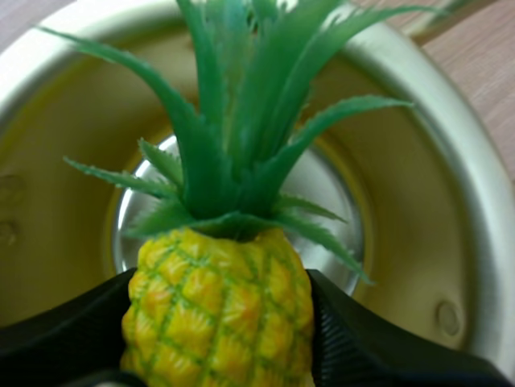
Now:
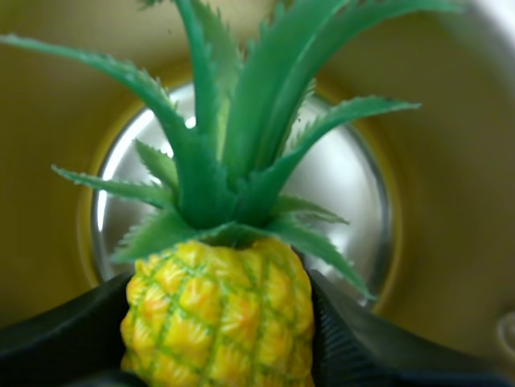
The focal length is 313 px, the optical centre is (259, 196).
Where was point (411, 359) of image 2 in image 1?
on the gripper
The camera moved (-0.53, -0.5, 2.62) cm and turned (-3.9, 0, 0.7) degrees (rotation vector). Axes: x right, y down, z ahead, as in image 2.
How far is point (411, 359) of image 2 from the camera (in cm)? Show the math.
Match in image 1: it moves with the camera, so can't triangulate
Depth by eye ≈ 5.5 cm
